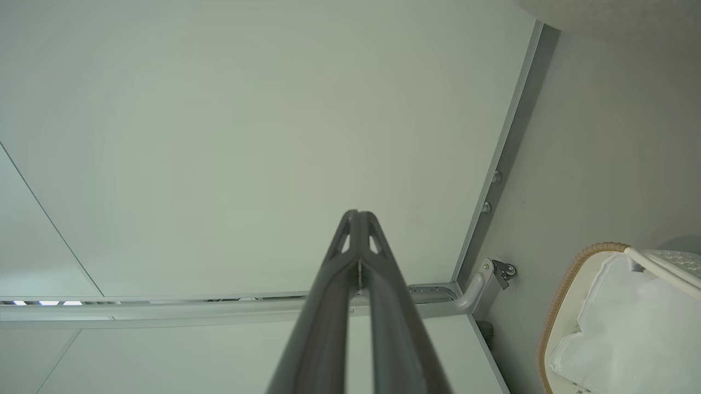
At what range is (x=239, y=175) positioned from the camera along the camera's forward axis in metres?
0.646

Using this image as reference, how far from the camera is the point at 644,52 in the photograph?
38.5 centimetres

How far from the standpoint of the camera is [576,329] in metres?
0.401

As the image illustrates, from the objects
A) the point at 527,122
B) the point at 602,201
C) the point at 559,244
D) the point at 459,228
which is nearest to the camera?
the point at 602,201

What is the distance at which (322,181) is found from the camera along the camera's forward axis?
67.7 cm

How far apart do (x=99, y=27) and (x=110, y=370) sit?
0.773 metres

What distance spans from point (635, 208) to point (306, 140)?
2.015ft

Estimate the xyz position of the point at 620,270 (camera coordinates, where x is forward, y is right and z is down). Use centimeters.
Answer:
(34.2, 35.9, 10.0)

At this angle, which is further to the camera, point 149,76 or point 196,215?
point 196,215

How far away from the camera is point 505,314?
2.458 feet

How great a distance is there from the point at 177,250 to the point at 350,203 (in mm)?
509

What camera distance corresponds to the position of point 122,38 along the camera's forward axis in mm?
477

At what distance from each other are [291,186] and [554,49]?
669 millimetres

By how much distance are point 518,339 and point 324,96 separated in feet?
2.566

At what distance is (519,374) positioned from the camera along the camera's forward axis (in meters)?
0.687

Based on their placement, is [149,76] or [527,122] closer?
[149,76]

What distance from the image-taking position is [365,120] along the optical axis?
0.601 meters

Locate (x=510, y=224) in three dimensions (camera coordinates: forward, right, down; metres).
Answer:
(0.729, 0.437, 0.078)

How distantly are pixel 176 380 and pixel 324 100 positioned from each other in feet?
2.446

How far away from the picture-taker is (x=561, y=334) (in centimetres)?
40.9

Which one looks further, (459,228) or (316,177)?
(459,228)

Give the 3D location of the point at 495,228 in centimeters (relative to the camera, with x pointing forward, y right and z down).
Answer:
(79.5, 43.2, 9.8)

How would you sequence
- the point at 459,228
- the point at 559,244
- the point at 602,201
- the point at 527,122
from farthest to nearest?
the point at 459,228, the point at 527,122, the point at 559,244, the point at 602,201
